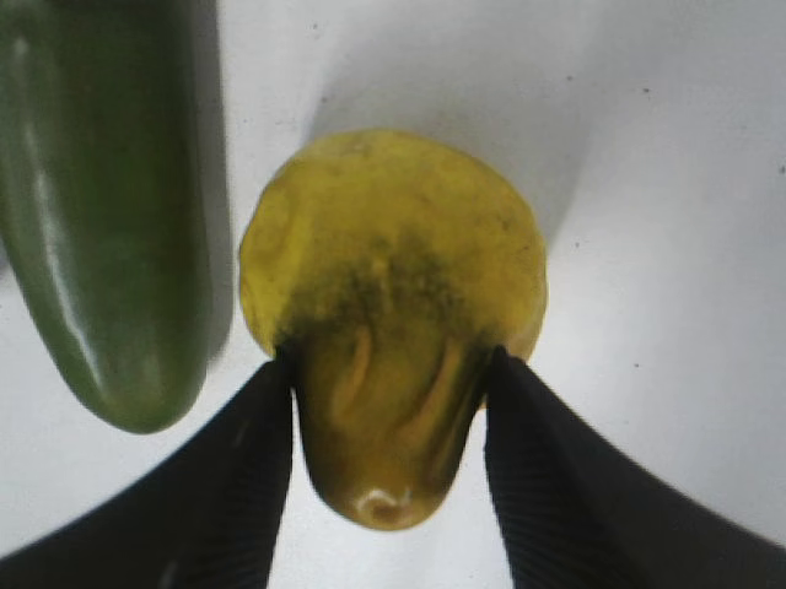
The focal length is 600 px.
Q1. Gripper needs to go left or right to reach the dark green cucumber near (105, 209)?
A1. left

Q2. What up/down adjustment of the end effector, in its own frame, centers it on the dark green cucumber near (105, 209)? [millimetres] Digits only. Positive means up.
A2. 28

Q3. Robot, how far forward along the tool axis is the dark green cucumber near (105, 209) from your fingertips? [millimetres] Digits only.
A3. 39

